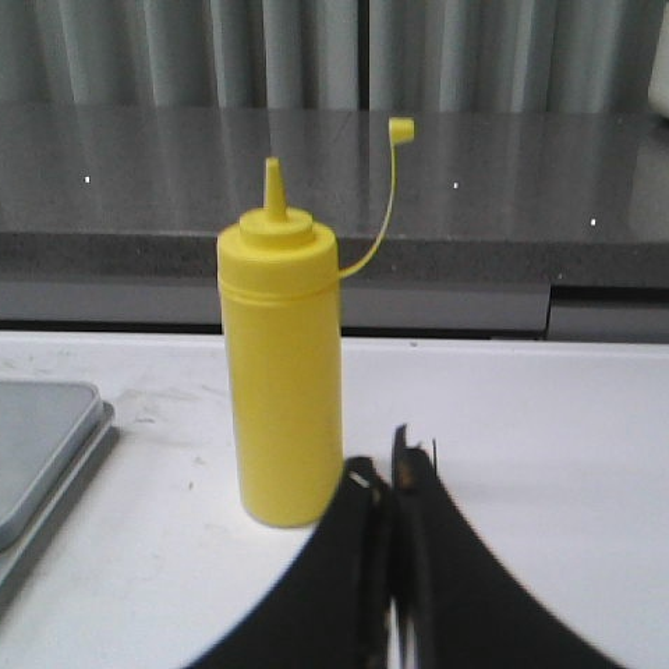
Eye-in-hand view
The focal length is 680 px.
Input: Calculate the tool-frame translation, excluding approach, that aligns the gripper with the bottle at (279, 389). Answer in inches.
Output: left 2.2, down 3.5
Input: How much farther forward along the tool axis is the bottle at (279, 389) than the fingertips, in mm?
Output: 223
